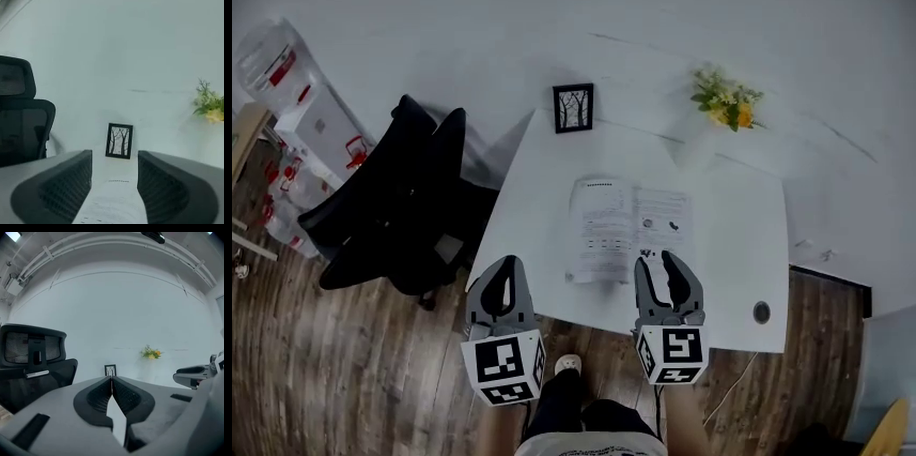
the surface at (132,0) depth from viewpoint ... 55.6 cm.
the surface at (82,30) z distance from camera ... 76.3 cm.
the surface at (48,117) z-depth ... 55.6 cm.
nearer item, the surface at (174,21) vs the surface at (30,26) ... The surface at (174,21).
